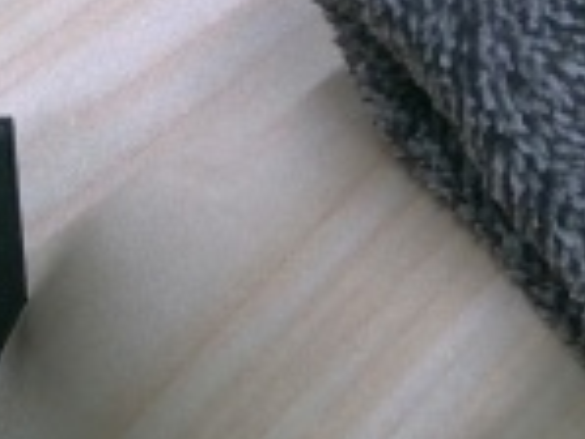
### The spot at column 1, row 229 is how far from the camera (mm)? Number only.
85

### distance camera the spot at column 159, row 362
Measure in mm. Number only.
105

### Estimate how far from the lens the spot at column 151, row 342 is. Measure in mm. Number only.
106

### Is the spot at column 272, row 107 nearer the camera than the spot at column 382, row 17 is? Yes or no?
No

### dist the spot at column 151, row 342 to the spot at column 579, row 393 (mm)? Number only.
52

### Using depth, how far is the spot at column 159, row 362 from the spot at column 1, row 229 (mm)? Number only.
29

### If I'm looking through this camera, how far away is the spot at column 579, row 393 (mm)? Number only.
105

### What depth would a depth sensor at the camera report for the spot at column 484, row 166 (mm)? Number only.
89

